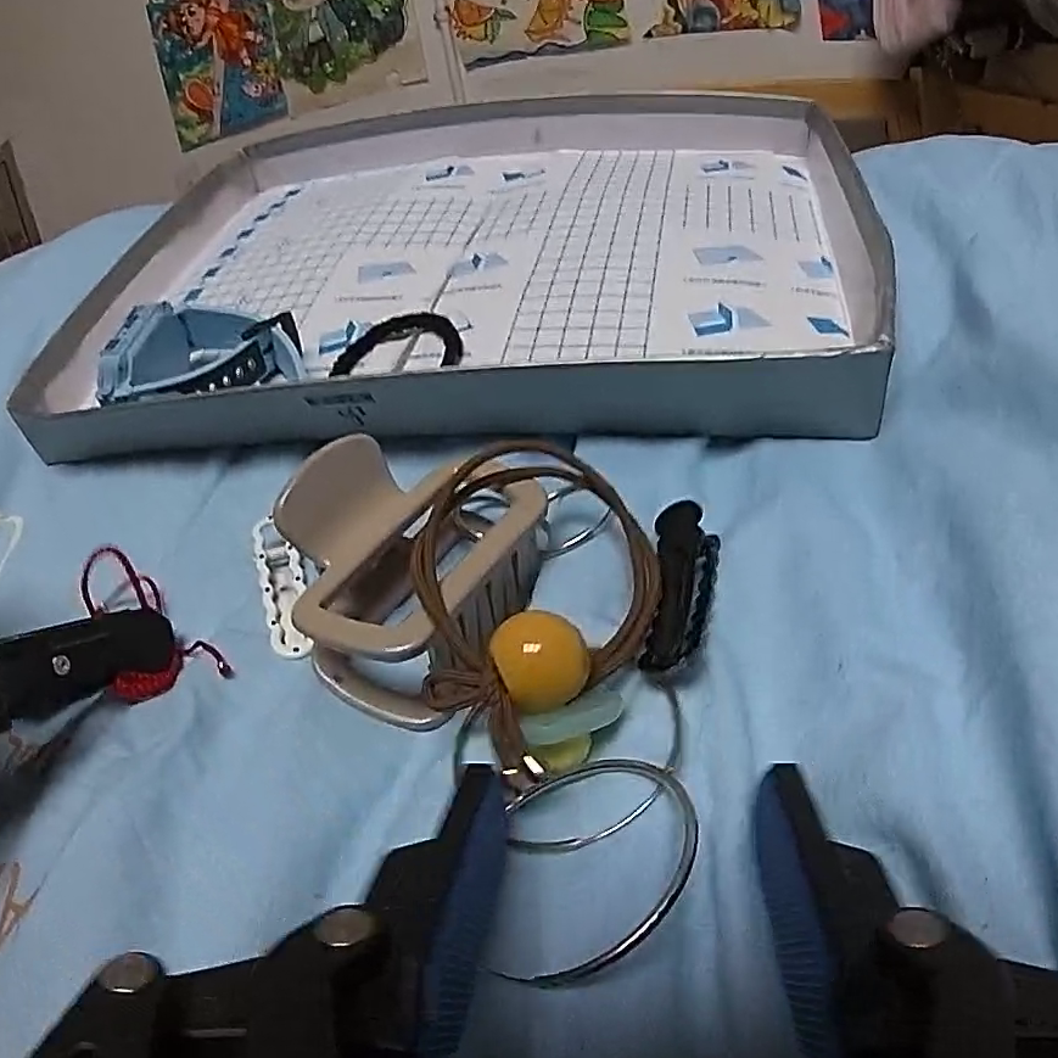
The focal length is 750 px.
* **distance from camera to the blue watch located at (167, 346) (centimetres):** 24.6
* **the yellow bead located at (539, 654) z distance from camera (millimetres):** 124
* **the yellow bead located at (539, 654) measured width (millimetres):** 15
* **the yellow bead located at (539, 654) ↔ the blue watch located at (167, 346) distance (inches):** 9.2
